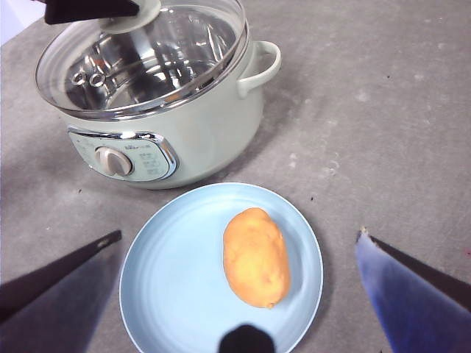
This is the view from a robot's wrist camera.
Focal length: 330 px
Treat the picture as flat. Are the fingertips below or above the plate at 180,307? The fingertips appear above the plate at 180,307 in the picture.
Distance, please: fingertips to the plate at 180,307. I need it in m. That's about 0.229 metres.
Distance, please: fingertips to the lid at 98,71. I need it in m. That's about 0.394 metres.
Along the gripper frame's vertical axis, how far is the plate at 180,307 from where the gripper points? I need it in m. It's 0.168 metres down.
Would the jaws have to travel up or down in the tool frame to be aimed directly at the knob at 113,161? Go down.
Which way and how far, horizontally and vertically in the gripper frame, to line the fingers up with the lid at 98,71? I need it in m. It's 0.187 metres left and 0.041 metres up in the gripper's frame.
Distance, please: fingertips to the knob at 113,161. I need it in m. That's about 0.254 metres.
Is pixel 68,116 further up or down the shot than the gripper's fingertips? Pixel 68,116 is further up in the shot.
